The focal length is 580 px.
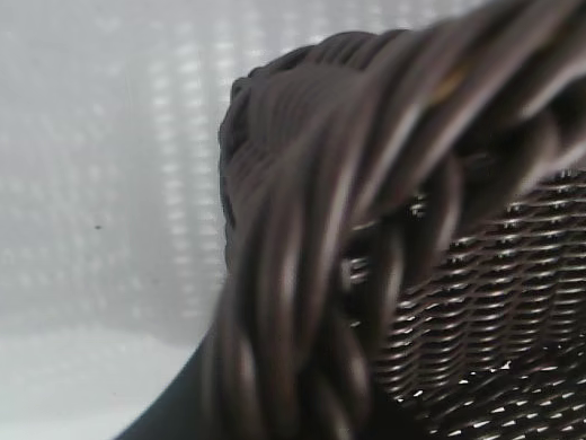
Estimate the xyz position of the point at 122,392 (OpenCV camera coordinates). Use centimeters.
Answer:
(-6.8, 6.8, 23.1)

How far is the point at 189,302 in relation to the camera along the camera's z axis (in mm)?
225

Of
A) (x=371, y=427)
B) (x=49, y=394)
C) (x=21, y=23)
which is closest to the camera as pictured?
(x=371, y=427)

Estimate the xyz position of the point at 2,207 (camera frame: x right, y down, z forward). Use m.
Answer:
(-0.092, -0.004, 0.184)

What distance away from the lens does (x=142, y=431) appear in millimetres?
76

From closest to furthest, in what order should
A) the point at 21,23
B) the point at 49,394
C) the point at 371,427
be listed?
the point at 371,427, the point at 21,23, the point at 49,394

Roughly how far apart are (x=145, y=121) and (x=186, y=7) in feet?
0.12

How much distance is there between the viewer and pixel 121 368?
22.7 centimetres

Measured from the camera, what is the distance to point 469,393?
218mm

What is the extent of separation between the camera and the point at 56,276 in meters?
0.20

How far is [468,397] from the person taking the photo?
0.715 feet

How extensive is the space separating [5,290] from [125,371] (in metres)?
0.06

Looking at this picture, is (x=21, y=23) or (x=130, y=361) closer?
(x=21, y=23)

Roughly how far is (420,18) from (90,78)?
0.12m

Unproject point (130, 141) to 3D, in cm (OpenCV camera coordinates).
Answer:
(-5.4, -2.6, 19.0)

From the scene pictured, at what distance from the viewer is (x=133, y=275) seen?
0.21m

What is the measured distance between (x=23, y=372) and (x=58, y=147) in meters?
0.09

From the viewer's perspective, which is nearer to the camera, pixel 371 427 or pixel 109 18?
pixel 371 427

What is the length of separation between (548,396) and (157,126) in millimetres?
172

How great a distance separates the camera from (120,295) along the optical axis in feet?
0.70

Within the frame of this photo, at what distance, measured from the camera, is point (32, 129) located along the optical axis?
17.9 cm

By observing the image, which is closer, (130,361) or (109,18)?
(109,18)
